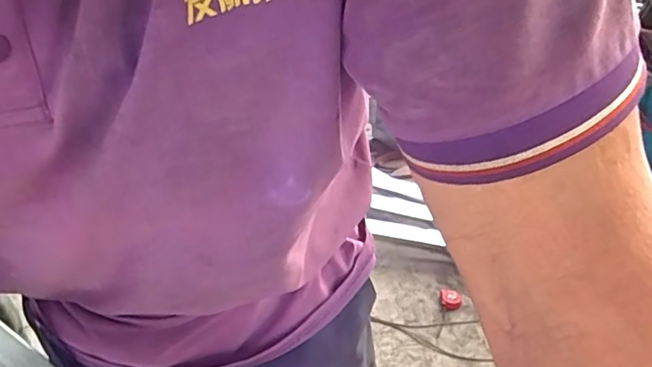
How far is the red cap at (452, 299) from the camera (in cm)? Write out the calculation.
Edge pixels: (439, 299), (462, 299)
True size ≈ 7.7 cm
Size in the image = 462 - 439 = 23 px
Focal length ≈ 530 px
Depth = focal length * true size / size in the image = 530 * 7.7 / 23 = 177.4 cm
